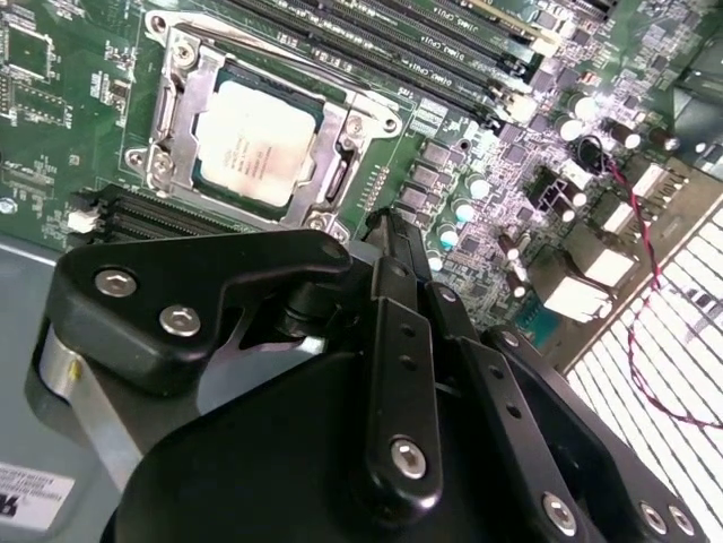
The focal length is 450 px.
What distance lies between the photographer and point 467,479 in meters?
0.07

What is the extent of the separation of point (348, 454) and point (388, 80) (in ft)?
0.48

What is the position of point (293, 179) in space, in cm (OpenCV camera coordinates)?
(-2.9, -3.8, 19.1)

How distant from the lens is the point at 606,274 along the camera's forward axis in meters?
0.19

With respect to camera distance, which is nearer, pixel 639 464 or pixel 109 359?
pixel 109 359

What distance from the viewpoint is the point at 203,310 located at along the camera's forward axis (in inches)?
3.07

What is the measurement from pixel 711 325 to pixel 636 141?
7.4 cm

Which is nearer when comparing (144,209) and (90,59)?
(90,59)

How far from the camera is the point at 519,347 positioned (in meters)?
0.12

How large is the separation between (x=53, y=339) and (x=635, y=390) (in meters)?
0.19

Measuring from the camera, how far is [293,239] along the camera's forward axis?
4.39 inches

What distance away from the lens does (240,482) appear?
0.194ft

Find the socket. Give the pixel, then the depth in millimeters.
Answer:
[254, 136], 180 millimeters

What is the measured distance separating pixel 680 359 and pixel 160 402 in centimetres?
16.8

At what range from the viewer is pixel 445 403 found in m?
0.09

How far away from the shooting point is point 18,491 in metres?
0.14

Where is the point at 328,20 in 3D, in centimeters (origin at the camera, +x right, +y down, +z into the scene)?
(-1.2, -9.0, 16.3)

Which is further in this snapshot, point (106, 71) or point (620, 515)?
point (106, 71)
